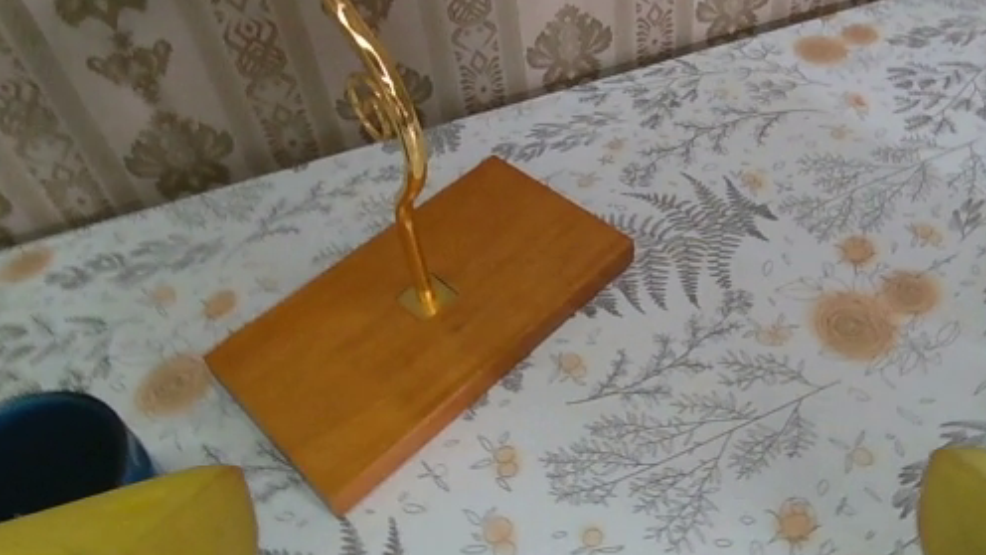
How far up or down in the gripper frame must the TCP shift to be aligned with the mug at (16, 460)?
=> 0.158 m down
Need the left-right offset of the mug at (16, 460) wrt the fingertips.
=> 0.230 m left
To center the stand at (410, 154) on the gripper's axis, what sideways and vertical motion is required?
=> 0.070 m left, 0.049 m down
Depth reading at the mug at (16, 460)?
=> 0.315 m
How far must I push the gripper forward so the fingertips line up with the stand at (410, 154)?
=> 0.236 m
